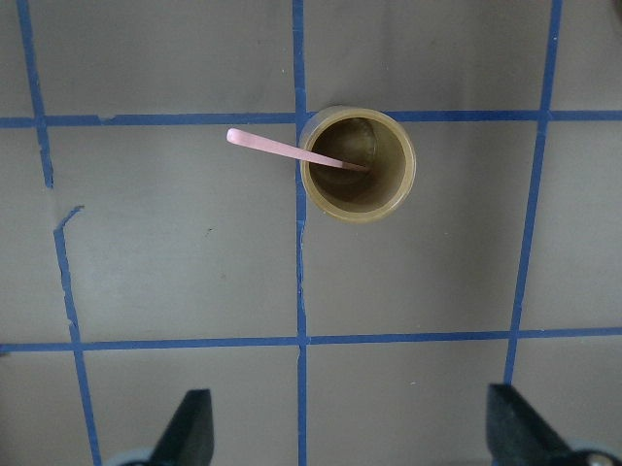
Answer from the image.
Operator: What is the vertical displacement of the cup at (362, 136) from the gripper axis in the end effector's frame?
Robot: 118 millimeters up
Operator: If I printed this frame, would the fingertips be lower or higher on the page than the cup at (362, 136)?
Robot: lower
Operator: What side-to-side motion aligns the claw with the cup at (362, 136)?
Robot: 33 millimeters right
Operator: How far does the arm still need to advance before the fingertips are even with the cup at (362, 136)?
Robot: 275 millimeters
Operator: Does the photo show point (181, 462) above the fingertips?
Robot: no
